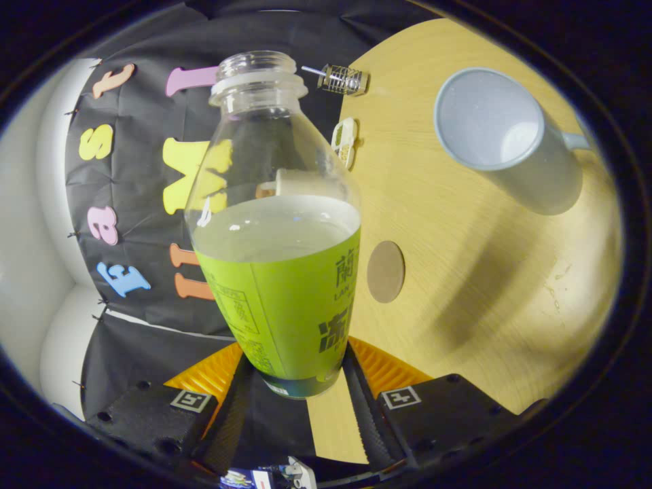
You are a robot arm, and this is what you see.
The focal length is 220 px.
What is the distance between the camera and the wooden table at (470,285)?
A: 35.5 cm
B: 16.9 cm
B

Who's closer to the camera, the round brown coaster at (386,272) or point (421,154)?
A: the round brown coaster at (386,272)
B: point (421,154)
B

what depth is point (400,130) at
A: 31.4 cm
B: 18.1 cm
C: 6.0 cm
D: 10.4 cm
A

